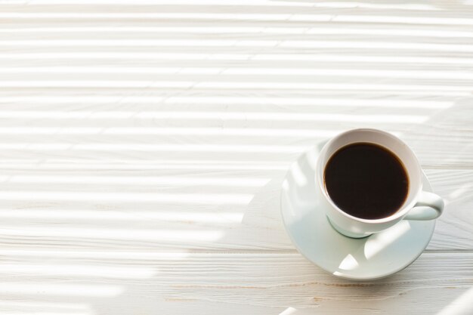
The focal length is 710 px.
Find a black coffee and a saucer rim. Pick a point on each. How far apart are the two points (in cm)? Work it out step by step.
Black coffee: pixel (366, 180), depth ≈ 62.4 cm
Saucer rim: pixel (344, 276), depth ≈ 63.3 cm
Offset across the image ≈ 8.8 cm
Depth offset = 63.3 - 62.4 = 0.9 cm
Straight-line distance = √(offset across the image² + depth offset²) = √(8.8² + 0.9²) = 8.8 cm
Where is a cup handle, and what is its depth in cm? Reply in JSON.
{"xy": [426, 208], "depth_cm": 60.9}
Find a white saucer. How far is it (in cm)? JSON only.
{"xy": [337, 245], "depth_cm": 64.4}
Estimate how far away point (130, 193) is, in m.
0.707
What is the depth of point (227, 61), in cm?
75.9
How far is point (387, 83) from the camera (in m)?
0.746
